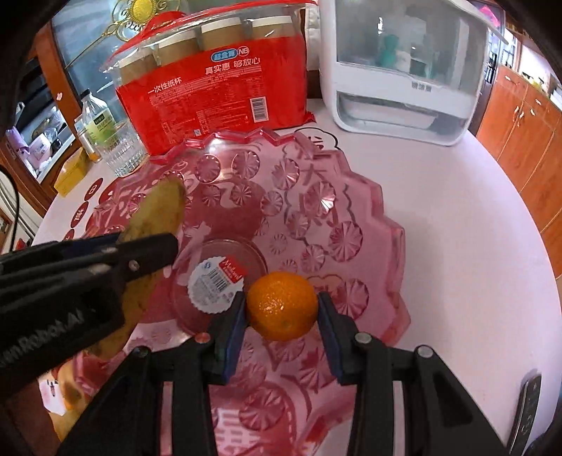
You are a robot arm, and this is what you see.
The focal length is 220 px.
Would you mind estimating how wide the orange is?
1.5 inches
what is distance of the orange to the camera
4.0 inches
